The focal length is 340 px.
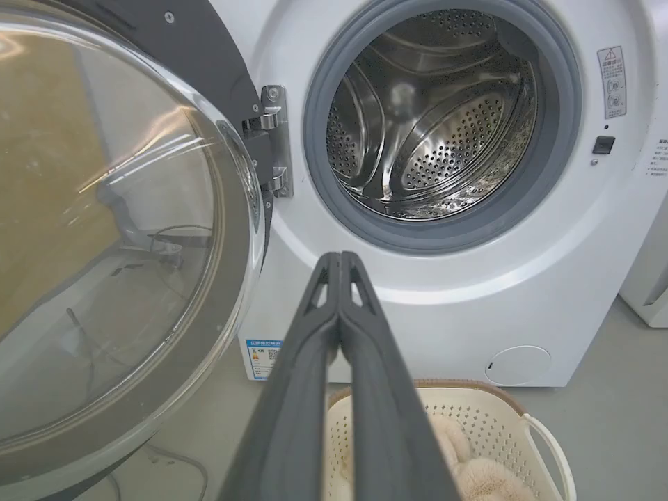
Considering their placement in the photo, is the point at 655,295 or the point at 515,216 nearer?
the point at 515,216

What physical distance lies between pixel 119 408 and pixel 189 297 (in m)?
0.11

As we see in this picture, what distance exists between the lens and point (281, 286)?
53.0cm

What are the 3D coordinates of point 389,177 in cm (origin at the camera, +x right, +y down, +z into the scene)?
(13.4, -18.1, 83.2)

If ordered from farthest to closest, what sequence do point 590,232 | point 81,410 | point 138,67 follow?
point 590,232
point 81,410
point 138,67

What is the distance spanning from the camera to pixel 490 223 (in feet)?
1.54

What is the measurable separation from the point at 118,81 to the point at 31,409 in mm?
242

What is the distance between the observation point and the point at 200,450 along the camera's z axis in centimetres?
58.8

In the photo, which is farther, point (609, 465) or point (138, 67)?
point (609, 465)

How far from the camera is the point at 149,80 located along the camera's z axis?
0.21 m

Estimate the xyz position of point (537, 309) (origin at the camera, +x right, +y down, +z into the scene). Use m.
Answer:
(0.319, 0.093, 0.521)

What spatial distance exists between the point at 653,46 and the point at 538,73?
0.11 metres

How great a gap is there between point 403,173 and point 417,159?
50 millimetres

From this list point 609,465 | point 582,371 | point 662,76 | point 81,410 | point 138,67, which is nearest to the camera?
point 138,67

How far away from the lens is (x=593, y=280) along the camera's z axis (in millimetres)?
485

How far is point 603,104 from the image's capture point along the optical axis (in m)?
0.38

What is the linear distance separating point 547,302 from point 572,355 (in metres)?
0.15

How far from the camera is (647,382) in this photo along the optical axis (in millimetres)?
651

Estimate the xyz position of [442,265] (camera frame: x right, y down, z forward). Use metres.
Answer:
(0.163, 0.023, 0.511)

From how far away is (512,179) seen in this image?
0.47 meters

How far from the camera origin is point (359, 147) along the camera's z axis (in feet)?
2.59

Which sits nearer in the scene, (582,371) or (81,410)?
(81,410)

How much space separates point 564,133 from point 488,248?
180 mm
